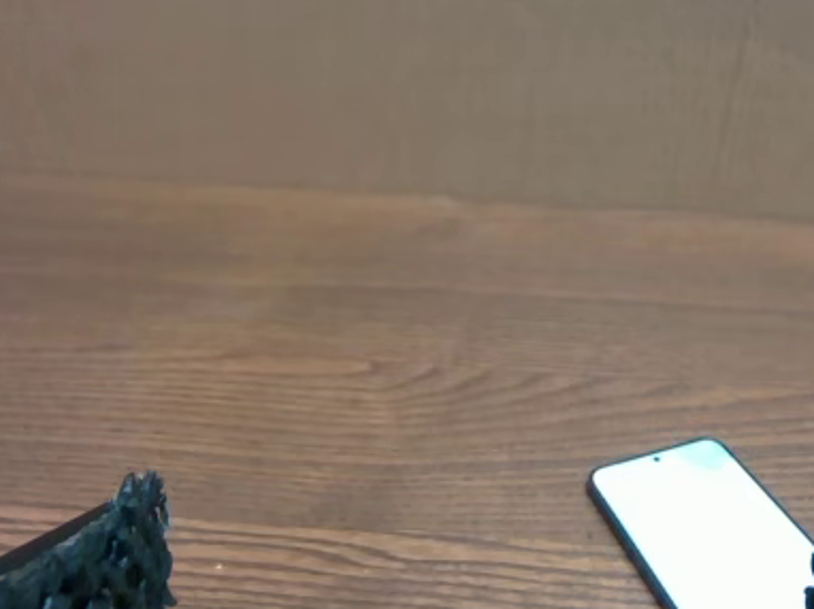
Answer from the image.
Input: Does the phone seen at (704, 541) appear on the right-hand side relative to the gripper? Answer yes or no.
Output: yes
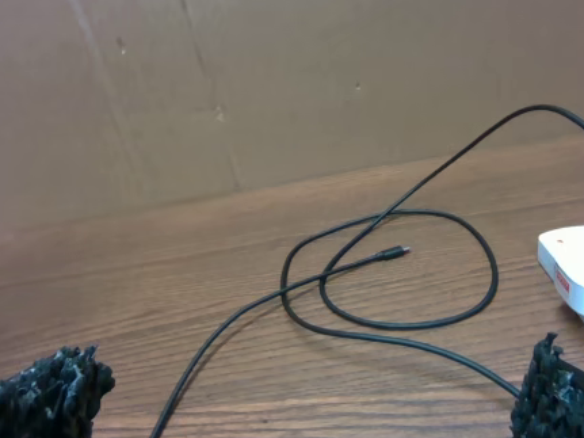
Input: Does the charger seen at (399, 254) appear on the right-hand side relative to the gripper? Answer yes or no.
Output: yes
